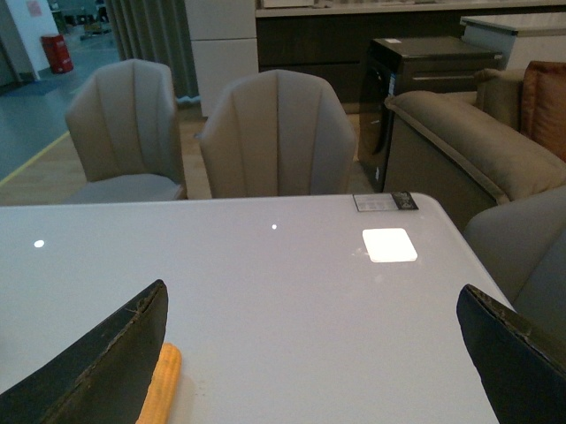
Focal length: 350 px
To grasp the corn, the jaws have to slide left.
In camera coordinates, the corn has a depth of 40 cm.
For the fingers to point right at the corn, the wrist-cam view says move down.
